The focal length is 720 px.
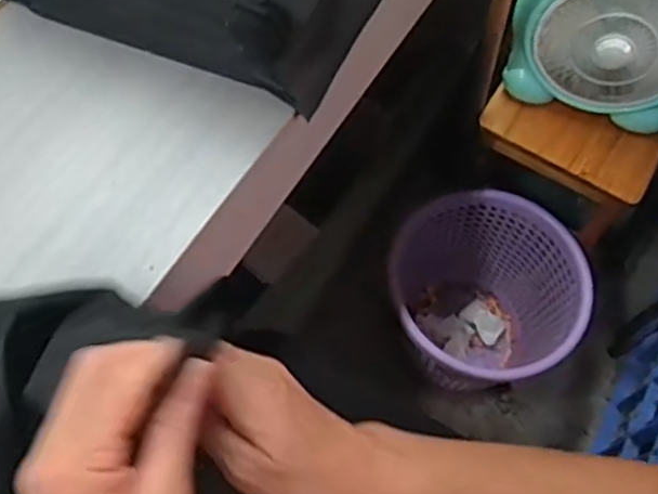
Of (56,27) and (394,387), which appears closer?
(56,27)

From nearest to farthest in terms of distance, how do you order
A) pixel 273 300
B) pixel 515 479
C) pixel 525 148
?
1. pixel 515 479
2. pixel 525 148
3. pixel 273 300

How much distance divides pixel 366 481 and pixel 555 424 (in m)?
0.891

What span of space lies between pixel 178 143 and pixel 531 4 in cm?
50.3

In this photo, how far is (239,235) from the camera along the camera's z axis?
0.570 m

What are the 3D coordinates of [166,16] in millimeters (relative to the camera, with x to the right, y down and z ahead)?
(-126, -178, 537)

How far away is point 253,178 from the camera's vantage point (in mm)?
563

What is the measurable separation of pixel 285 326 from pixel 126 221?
55.3cm

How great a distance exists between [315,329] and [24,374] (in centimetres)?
71.5

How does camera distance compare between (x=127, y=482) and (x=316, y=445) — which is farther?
(x=316, y=445)

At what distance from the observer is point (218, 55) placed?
553mm

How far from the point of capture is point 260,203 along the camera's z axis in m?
0.583

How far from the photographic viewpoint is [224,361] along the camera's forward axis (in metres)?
0.372

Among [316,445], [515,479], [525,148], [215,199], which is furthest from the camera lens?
[525,148]

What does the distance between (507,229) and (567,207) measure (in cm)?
11.0

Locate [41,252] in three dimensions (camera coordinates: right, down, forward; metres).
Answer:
(-0.210, 0.004, 0.522)

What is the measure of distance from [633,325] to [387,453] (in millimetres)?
887

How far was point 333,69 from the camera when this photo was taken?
60.0 cm

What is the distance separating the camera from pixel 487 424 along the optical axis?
1.181m

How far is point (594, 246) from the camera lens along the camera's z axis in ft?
3.782

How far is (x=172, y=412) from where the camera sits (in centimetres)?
32.2

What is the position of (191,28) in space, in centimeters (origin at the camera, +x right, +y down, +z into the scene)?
(-10.7, -16.8, 53.8)

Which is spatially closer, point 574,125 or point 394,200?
point 574,125
